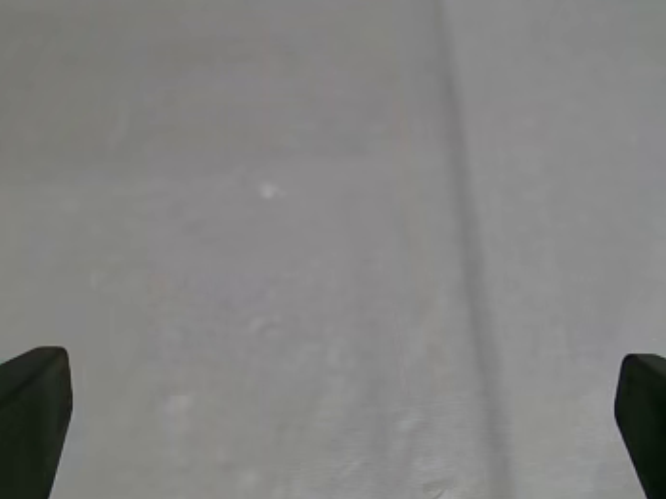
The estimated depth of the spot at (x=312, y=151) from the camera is 26.9 centimeters.
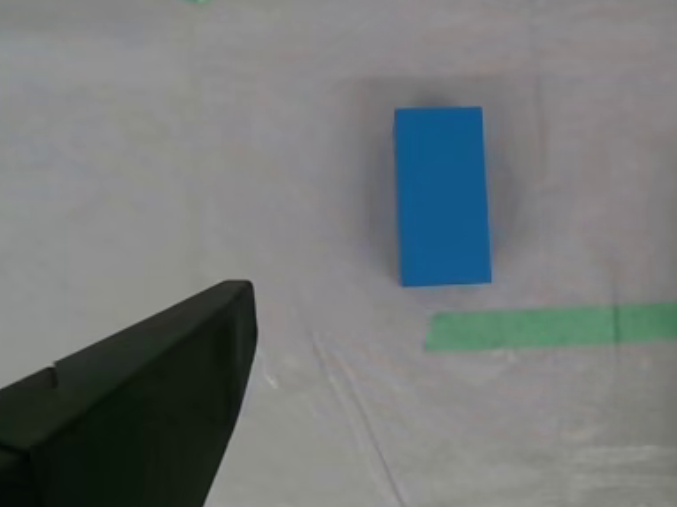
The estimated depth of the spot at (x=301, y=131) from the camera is 34.6 centimeters.
